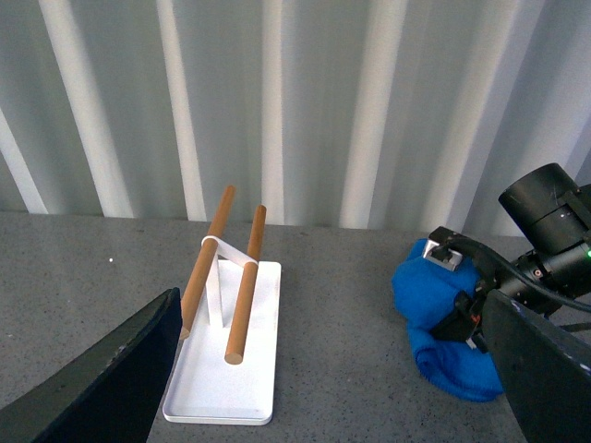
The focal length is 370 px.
- What's the depth to pixel x=123, y=79?
- 57.0cm
- Pixel x=450, y=338 and pixel x=404, y=200: which of them is farther from the lens?
- Pixel x=404, y=200
- nearer the camera? pixel x=355, y=166 or pixel x=303, y=40
- Pixel x=303, y=40
- From where this photo was taken, how far away is pixel x=260, y=352?
- 43.4cm
- Depth of pixel x=261, y=311 from the viewer?
- 49.1cm
